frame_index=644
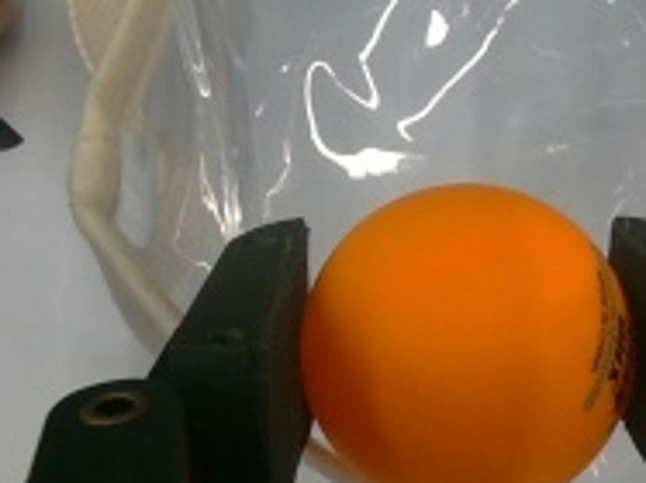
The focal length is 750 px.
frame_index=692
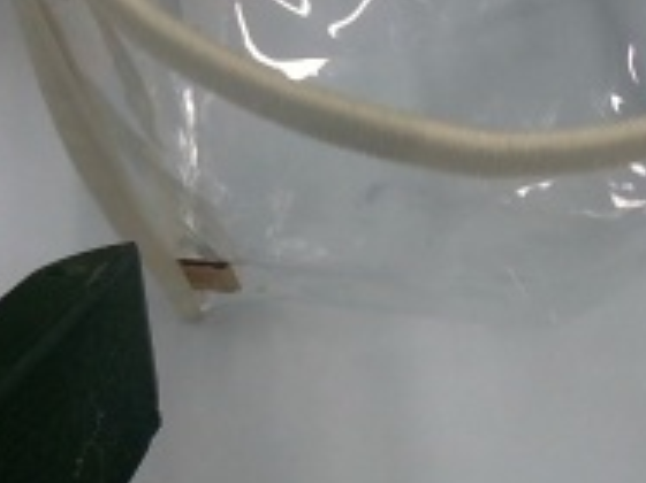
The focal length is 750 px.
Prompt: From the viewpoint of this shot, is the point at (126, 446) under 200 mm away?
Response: Yep

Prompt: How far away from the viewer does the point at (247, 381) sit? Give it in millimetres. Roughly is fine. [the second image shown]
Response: 305 mm

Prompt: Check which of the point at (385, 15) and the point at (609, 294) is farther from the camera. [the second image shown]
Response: The point at (385, 15)

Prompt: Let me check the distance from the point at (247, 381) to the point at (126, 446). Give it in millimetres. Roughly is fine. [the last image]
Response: 216 mm

